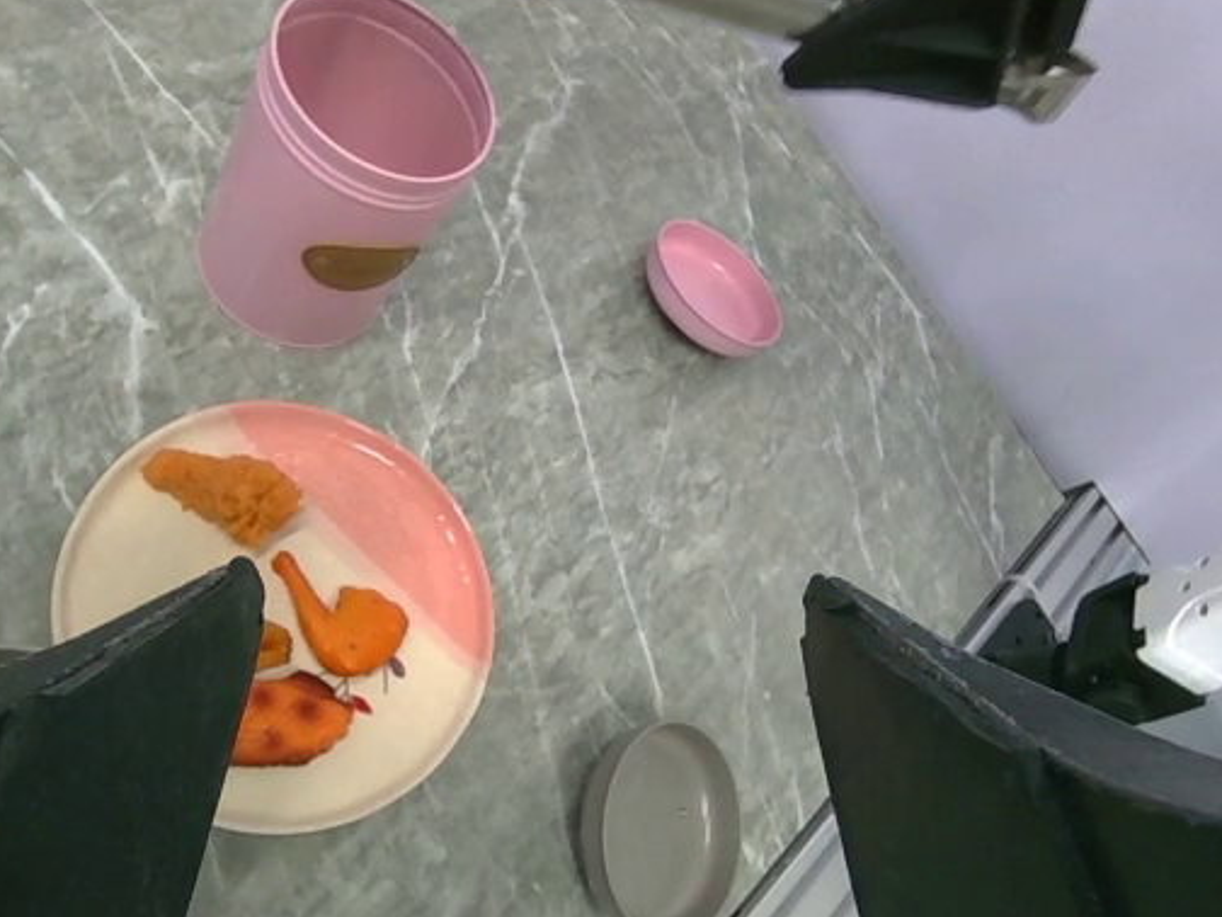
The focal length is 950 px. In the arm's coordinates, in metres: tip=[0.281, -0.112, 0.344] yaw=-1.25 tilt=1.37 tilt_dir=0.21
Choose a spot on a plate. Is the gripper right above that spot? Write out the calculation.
Plate: at (379, 522)
Where the gripper would land: (187, 814)
Offset right in the picture ≈ 0.068 m
Offset up in the picture ≈ 0.150 m
Picture right, in the arm's axes = (cos(yaw), sin(yaw)) = (cos(-1.25), sin(-1.25)) = (0.315, -0.949)
Picture up, in the arm's axes = (-sin(yaw), cos(yaw)) = (0.949, 0.315)
Move = offset right × picture right + offset up × picture up = 0.068 × (0.315, -0.949) + 0.150 × (0.949, 0.315) = (0.164, -0.017) m
New position = tip + move = (0.281, -0.112) + (0.164, -0.017) = (0.445, -0.129) m
Length of the move = √(0.164² + (-0.017)²) = 0.165 m
Lined up (within 0.02 m)? 0.165 ≥ 0.02, so no
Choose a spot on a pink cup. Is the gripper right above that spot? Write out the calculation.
Pink cup: at (367, 120)
Where the gripper would land: (187, 814)
Offset right in the picture ≈ 0.013 m
Offset up in the picture ≈ 0.333 m
Picture right, in the arm's axes = (cos(yaw), sin(yaw)) = (cos(-1.25), sin(-1.25)) = (0.315, -0.949)
Picture up, in the arm's axes = (-sin(yaw), cos(yaw)) = (0.949, 0.315)
Move = offset right × picture right + offset up × picture up = 0.013 × (0.315, -0.949) + 0.333 × (0.949, 0.315) = (0.320, 0.093) m
New position = tip + move = (0.281, -0.112) + (0.320, 0.093) = (0.601, -0.019) m
Length of the move = √(0.320² + 0.093²) = 0.333 m
Lined up (within 0.02 m)? 0.333 ≥ 0.02, so no
